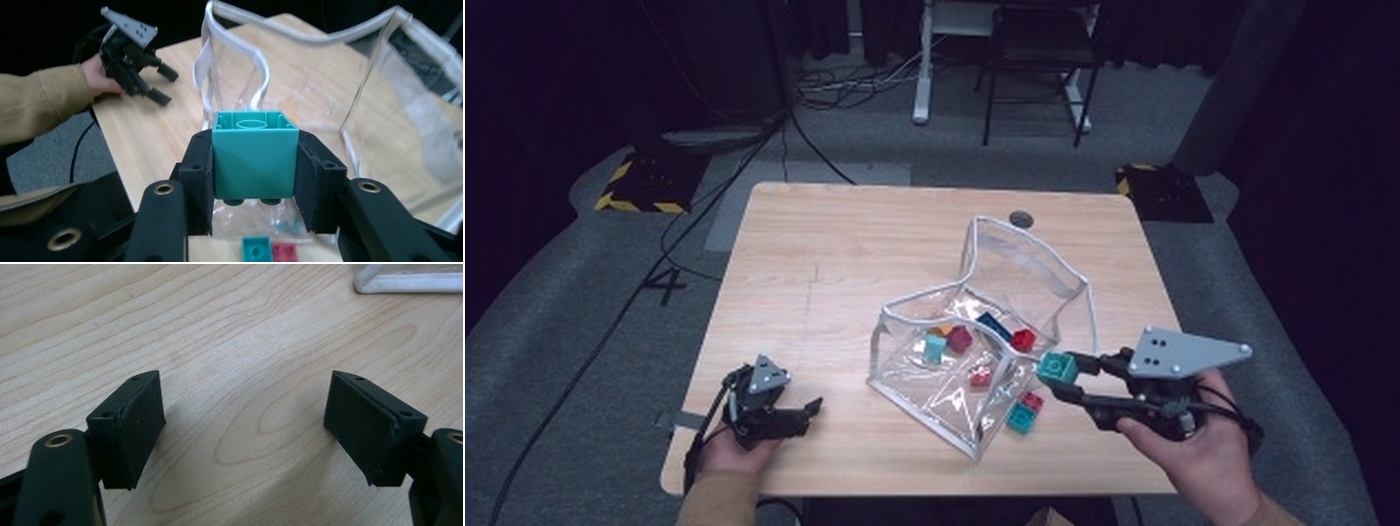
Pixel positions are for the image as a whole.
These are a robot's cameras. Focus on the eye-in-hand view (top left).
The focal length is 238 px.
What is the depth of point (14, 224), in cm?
31.5
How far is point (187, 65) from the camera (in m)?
0.527
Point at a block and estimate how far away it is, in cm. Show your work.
Pixel: (254, 158)
Endpoints: (215, 156), (296, 156)
Apparent size = 296 - 215 = 81 px
Actual size ≈ 3.0 cm
Distance = focal length × actual size / apparent size = 238 × 3.0 / 81 = 8.8 cm
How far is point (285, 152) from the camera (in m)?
0.088
